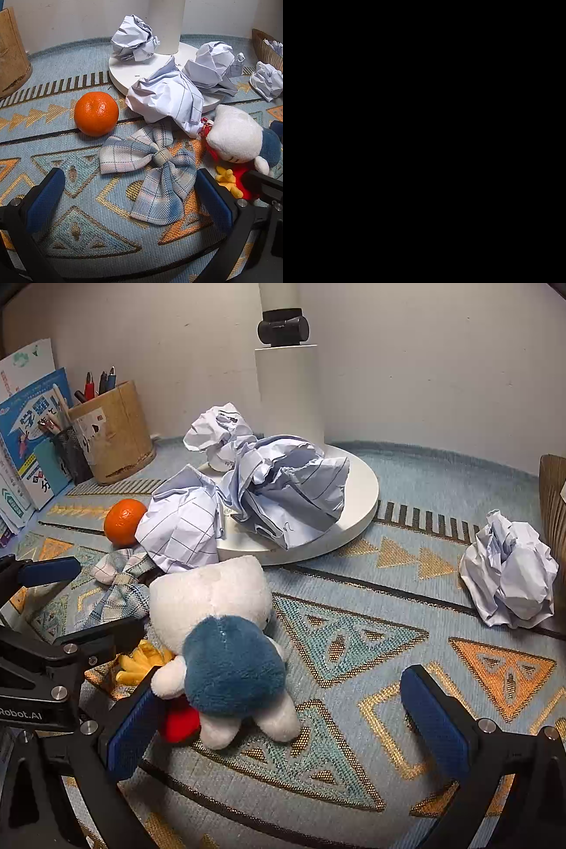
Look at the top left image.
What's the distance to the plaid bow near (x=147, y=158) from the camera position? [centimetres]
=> 14.6cm.
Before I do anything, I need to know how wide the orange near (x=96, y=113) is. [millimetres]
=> 49mm.
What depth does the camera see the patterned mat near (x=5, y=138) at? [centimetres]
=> 17.4cm.
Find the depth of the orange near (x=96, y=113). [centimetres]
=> 15.2cm.
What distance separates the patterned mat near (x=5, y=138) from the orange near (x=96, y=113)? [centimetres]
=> 15.5cm.
